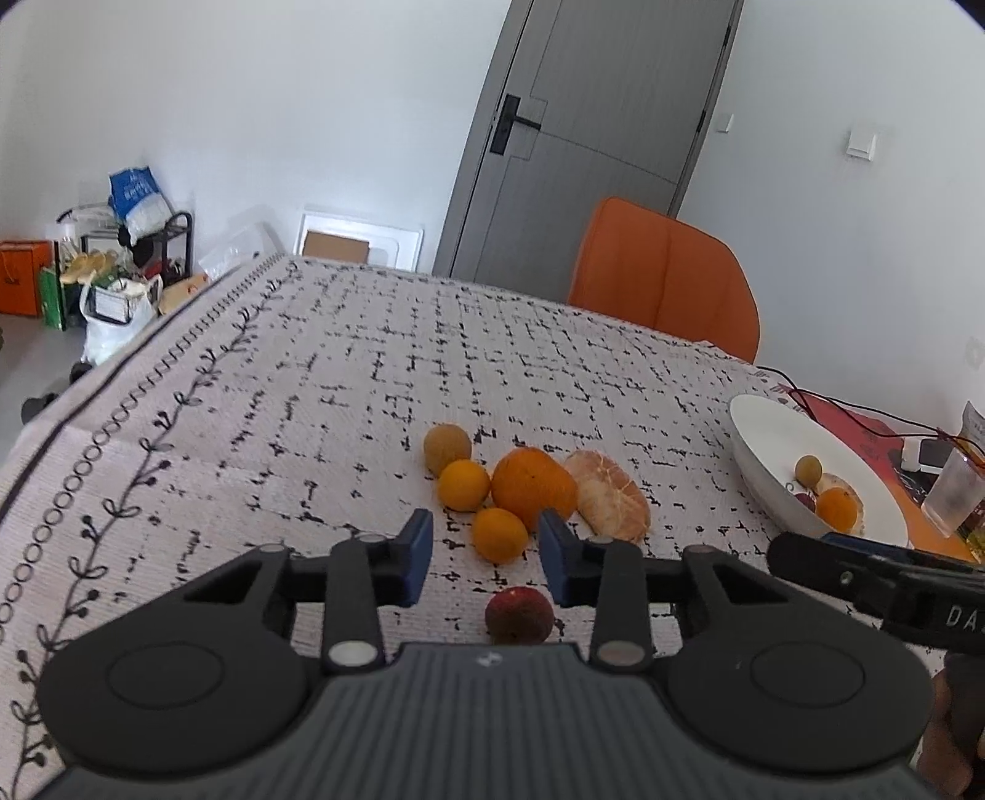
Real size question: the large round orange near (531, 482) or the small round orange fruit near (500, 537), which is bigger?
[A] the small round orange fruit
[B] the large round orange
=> B
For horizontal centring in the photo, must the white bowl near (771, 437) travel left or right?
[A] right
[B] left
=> B
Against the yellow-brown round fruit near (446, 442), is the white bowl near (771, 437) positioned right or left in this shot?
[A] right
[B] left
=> A
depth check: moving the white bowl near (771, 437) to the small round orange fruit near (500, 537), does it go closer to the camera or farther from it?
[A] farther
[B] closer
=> B
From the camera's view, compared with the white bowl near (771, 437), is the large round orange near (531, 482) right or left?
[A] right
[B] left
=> B
